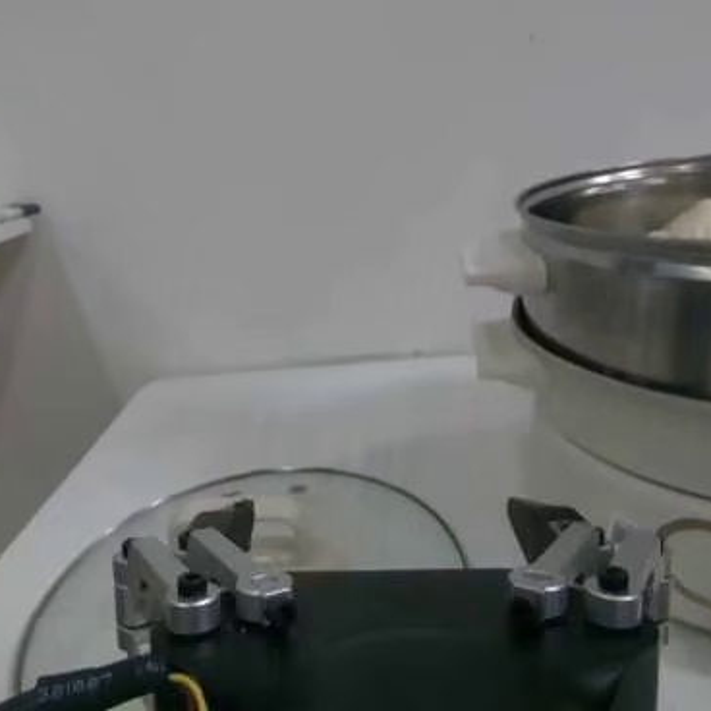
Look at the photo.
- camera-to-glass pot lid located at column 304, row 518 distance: 39.2 centimetres
